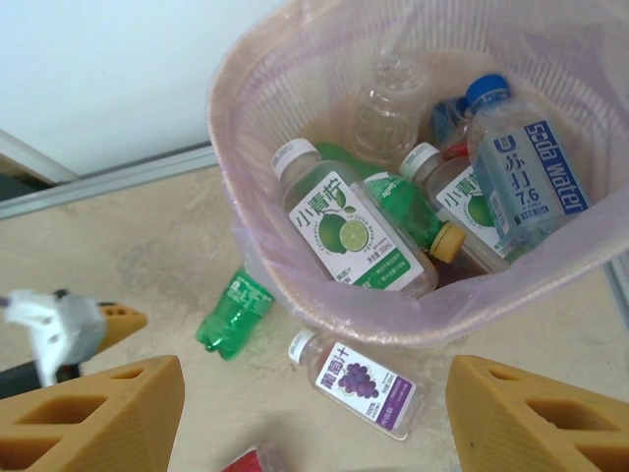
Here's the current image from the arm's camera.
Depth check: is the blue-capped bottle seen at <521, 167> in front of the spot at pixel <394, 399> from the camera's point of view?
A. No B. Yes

B.

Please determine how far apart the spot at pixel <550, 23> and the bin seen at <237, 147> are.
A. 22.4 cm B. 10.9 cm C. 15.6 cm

A.

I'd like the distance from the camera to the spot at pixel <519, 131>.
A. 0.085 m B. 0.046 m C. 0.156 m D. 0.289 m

D.

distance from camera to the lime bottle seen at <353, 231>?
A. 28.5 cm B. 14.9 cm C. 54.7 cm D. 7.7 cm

A.

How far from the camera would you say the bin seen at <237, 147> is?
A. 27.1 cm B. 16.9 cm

A.

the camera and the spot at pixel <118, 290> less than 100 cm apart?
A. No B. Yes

B.

